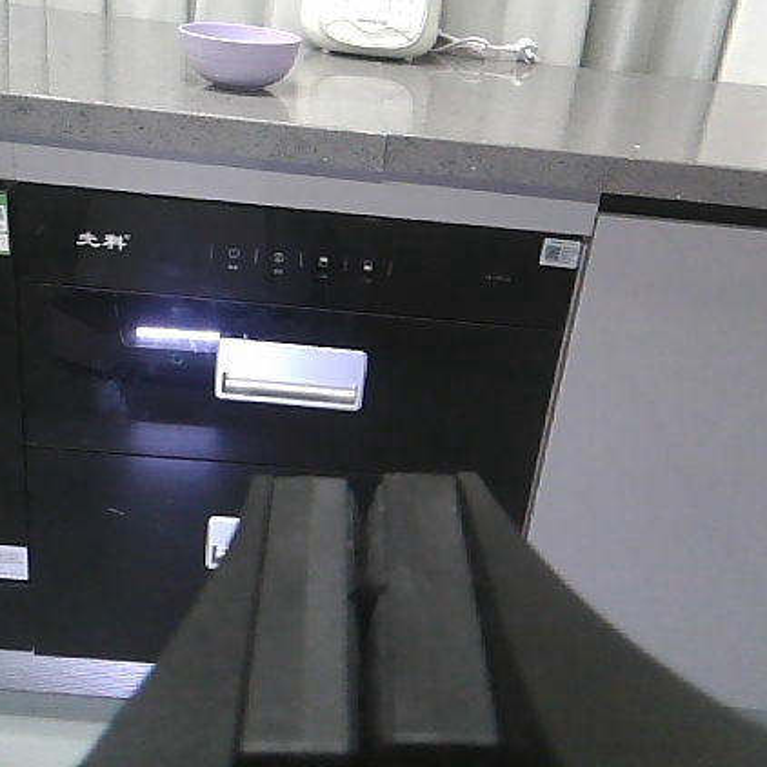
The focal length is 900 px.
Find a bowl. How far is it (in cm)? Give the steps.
Location: (237, 57)
Endpoints: (185, 52), (294, 62)
Apparent span = sqrt((294 - 185)^2 + (62 - 52)^2) = 109 px
Actual span: about 11.7 cm
Depth = focal length * actual span / apparent span = 900 * 11.7 / 109 = 96.6 cm
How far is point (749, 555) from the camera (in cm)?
111.1
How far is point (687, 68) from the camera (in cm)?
150.7
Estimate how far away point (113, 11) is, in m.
1.472
